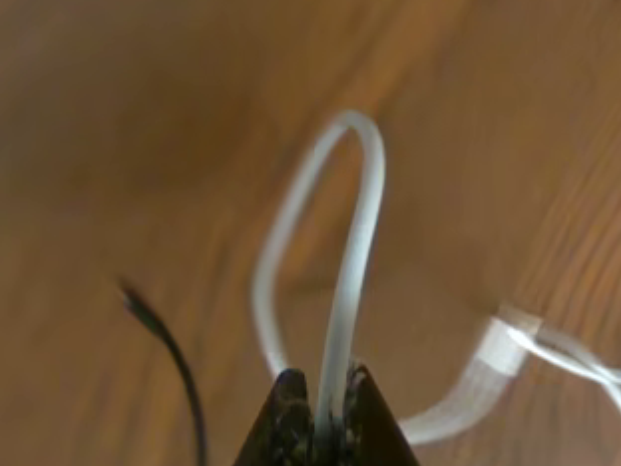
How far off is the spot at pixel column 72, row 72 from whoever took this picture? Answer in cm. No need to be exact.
~40 centimetres
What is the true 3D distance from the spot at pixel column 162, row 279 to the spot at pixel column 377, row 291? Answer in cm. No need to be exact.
~12 centimetres
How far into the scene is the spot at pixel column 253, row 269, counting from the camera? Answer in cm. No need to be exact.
~35 centimetres
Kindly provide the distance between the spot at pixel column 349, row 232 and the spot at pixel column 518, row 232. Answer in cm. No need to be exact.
~9 centimetres
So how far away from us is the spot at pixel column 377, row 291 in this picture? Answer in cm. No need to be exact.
~35 centimetres
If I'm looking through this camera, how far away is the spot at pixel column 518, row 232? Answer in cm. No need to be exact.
~35 centimetres
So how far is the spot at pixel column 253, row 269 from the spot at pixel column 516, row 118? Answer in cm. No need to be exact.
~17 centimetres
